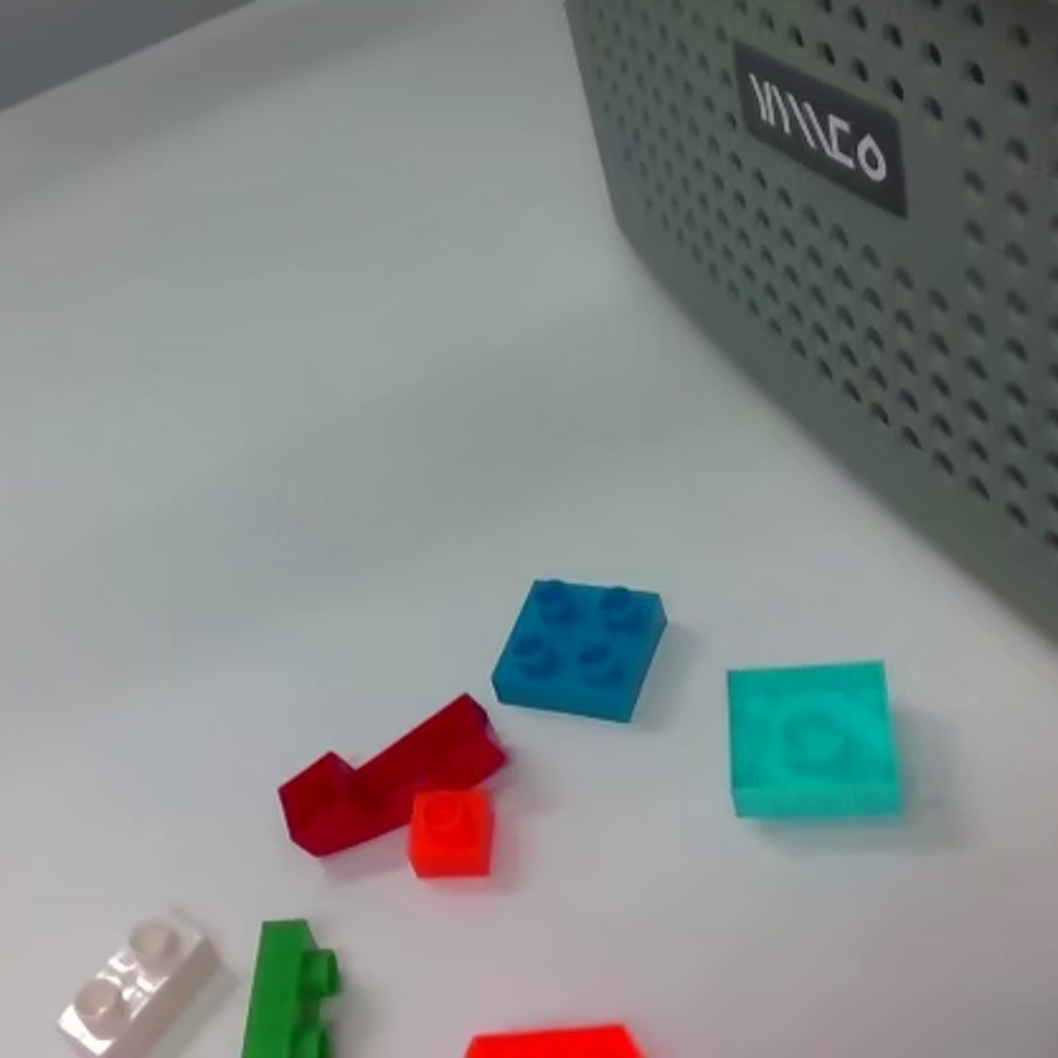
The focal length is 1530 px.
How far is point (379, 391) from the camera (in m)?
0.455
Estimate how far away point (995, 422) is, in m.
0.292
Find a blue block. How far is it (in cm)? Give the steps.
Position in the image: (579, 648)
Edge pixels: (509, 637), (651, 660)
Apparent span = sqrt((651 - 509)**2 + (660 - 637)**2) = 144 px
True span ~ 3.2 cm
Distance = focal length * true span / apparent span = 1530 * 3.2 / 144 = 34.0 cm
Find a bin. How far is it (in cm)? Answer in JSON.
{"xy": [866, 222], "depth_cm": 30.1}
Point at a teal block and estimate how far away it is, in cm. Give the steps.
Position in the image: (813, 739)
Edge pixels: (728, 747), (895, 739)
Apparent span = sqrt((895 - 728)**2 + (747 - 739)**2) = 167 px
True span ~ 3.2 cm
Distance = focal length * true span / apparent span = 1530 * 3.2 / 167 = 29.3 cm
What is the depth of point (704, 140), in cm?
35.9
